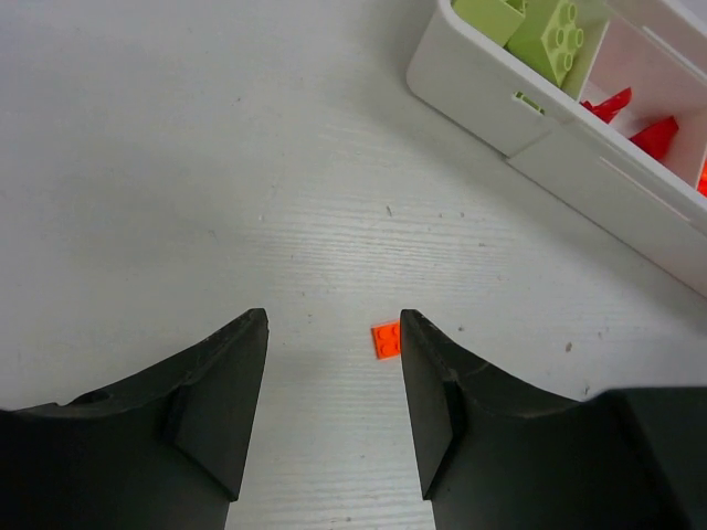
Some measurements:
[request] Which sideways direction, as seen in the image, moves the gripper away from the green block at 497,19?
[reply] left
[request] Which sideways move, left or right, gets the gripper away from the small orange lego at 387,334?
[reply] left
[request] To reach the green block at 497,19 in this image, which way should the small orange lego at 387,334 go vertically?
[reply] up
